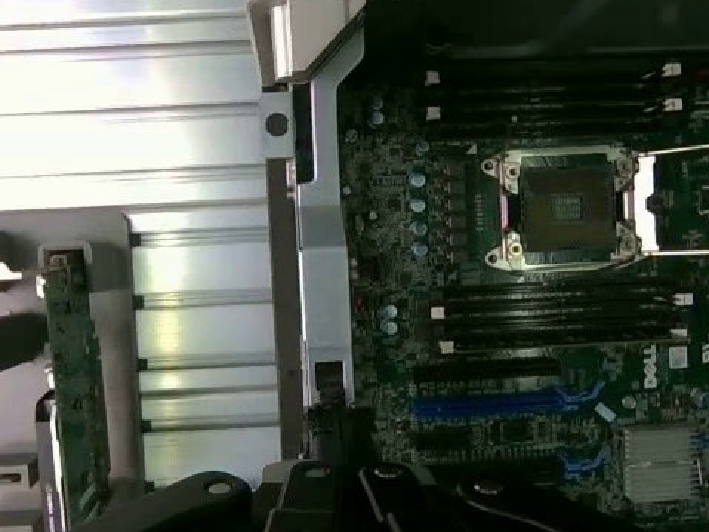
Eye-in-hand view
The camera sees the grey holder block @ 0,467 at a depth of 34 centimeters.
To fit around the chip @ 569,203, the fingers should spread 6 centimeters.
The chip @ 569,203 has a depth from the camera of 35 centimeters.
